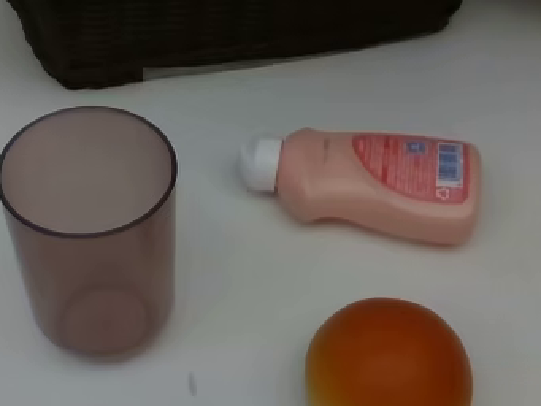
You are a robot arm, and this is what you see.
1. If this photo were flipped left-to-right, would the pink bottle at (x=405, y=186) be to the left or right of the mauve cup?
1: left
2: right
1: left
2. Picture this frame reflected across its horizontal center line. On which side of the pink bottle at (x=405, y=186), right or left, does the mauve cup land?
1: left
2: right
1: left
